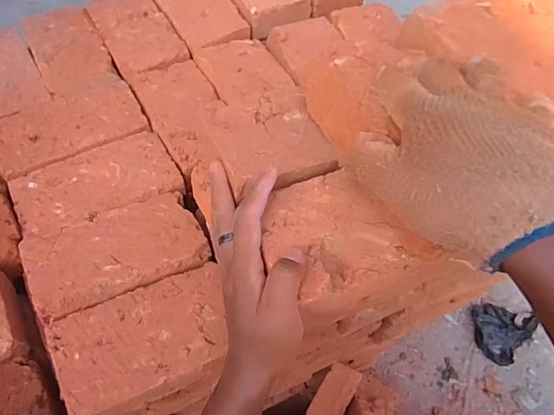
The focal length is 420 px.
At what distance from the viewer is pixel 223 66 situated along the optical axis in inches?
24.25

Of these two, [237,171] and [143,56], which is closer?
[237,171]

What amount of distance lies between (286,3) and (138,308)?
51.7 cm

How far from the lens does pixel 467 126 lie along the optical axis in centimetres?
27.9

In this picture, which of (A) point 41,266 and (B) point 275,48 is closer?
(A) point 41,266

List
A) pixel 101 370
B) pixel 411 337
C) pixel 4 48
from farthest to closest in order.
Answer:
pixel 411 337
pixel 4 48
pixel 101 370

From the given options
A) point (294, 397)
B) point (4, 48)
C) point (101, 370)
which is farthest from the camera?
point (294, 397)

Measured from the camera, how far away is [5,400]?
325 millimetres

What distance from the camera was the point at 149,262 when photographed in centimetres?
41.8

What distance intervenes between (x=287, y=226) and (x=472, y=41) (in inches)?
8.82

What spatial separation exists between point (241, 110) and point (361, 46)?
11.5 centimetres

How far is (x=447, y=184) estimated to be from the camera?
0.872 ft

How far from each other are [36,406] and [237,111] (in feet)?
1.08

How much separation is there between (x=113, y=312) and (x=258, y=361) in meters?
0.16

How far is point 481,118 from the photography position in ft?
0.93

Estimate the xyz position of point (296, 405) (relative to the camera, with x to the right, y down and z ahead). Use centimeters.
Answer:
(4.1, 45.0, 91.1)

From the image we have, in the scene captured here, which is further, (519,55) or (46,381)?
(519,55)

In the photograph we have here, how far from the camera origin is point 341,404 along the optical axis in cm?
86.8

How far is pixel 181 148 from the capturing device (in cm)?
52.2

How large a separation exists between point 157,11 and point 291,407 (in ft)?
2.68

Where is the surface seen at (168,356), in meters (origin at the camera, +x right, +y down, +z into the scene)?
(-0.101, 0.138, 0.363)

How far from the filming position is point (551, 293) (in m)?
0.25

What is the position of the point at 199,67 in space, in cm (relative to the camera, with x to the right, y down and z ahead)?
(-11.4, -19.6, 61.4)
